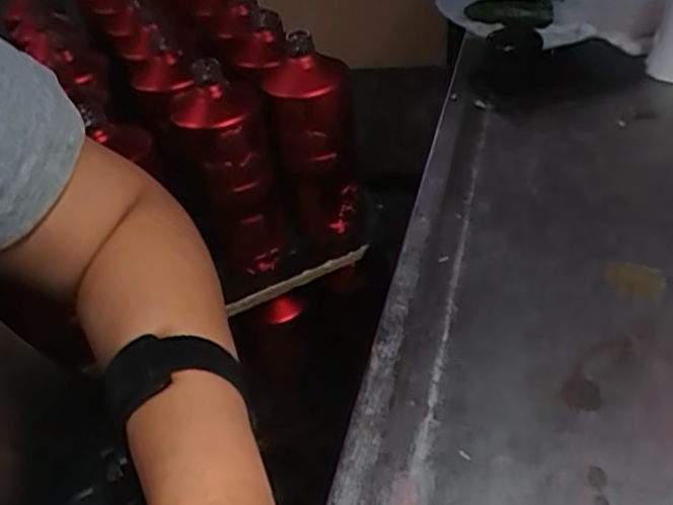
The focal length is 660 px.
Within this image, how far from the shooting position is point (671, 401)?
388 mm

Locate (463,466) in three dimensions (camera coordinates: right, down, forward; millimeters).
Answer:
(70, 117, 363)

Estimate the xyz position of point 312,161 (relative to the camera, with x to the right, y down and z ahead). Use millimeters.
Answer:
(-24, -90, 659)

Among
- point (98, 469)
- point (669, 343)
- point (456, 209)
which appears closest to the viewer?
point (98, 469)

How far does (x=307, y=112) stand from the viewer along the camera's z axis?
2.093 ft

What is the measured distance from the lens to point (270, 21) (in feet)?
2.41

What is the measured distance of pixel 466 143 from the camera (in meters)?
0.67

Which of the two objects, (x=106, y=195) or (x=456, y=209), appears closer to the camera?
(x=106, y=195)

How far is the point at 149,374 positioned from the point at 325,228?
49.1cm

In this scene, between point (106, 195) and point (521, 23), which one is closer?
point (106, 195)

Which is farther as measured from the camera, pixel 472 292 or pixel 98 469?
pixel 472 292

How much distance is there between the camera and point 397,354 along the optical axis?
42.4cm

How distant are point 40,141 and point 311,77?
36.9 cm

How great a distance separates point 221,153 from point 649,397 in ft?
1.34

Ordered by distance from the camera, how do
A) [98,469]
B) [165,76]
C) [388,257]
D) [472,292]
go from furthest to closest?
[388,257]
[165,76]
[472,292]
[98,469]

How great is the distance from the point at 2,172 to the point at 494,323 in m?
0.32

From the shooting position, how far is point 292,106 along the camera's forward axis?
2.092ft

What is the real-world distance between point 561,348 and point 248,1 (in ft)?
1.86

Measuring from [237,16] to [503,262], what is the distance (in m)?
0.46

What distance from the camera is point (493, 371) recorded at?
418 millimetres

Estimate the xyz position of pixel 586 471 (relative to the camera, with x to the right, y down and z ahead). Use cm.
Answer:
(13.5, 11.8, 35.8)

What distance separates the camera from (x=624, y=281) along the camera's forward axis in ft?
1.58

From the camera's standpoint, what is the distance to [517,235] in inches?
20.57
